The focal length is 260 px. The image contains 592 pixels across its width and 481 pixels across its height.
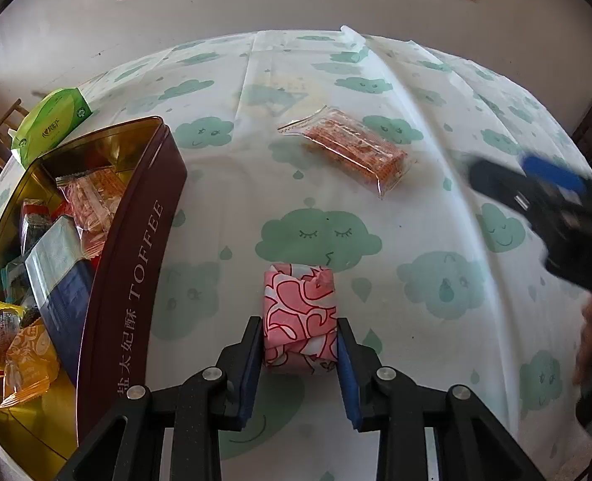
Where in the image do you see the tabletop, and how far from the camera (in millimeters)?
[445, 236], 153 millimeters

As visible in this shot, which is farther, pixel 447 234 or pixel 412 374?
pixel 447 234

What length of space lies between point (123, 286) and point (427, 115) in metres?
0.297

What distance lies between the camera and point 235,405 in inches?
2.45

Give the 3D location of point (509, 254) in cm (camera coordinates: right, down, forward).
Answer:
(16.4, 0.7, 14.7)

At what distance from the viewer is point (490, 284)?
134 millimetres

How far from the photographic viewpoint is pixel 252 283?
0.137m

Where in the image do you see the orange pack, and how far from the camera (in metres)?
(351, 148), 0.167 metres

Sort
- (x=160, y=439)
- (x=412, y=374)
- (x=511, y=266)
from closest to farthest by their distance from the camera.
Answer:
(x=160, y=439) → (x=412, y=374) → (x=511, y=266)

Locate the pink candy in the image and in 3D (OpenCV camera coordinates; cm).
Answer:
(299,316), at (0.2, 3.1, 10.3)

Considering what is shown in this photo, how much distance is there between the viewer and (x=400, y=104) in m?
0.229

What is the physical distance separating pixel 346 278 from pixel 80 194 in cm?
18.6

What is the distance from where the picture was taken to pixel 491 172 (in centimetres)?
19.1

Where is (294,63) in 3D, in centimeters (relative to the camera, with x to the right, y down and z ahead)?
(-0.2, -23.3, 28.0)

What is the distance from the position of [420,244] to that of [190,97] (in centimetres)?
27.3

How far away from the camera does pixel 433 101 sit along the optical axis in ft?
0.809

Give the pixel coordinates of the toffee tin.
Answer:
[131,278]

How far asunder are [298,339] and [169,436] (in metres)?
0.090

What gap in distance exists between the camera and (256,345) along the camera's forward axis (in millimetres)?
90

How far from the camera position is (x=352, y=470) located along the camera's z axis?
3.42 inches

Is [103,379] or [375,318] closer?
[103,379]
